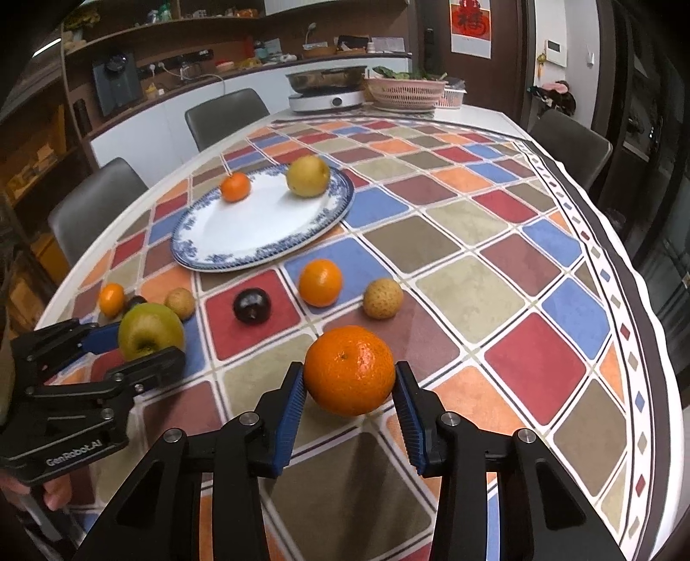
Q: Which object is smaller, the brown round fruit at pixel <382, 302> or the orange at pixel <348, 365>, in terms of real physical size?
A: brown round fruit
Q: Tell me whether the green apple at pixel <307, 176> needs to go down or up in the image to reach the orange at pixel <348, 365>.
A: down
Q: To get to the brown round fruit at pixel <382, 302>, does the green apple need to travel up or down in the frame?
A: down
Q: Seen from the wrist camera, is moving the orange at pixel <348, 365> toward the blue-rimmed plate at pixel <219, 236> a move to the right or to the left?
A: left
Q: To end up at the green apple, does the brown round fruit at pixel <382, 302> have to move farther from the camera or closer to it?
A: farther
